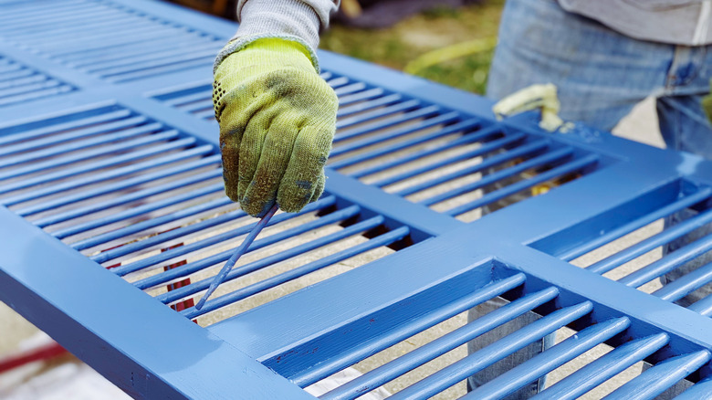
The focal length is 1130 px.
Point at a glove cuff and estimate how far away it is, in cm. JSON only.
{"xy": [256, 37], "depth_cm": 101.7}
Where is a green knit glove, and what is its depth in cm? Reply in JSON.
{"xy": [273, 126], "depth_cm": 94.7}
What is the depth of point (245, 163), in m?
0.962
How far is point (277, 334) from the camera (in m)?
0.919
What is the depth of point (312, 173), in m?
0.960
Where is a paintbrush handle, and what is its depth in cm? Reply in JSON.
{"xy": [236, 256], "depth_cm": 98.6}
